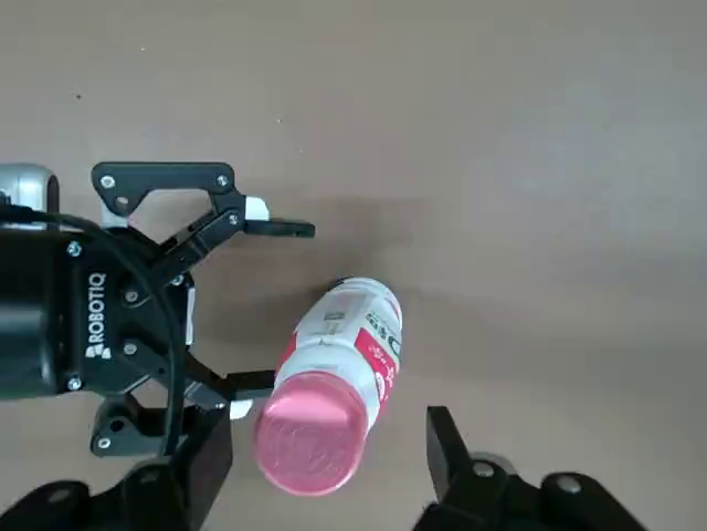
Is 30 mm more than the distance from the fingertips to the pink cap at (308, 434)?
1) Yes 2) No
1
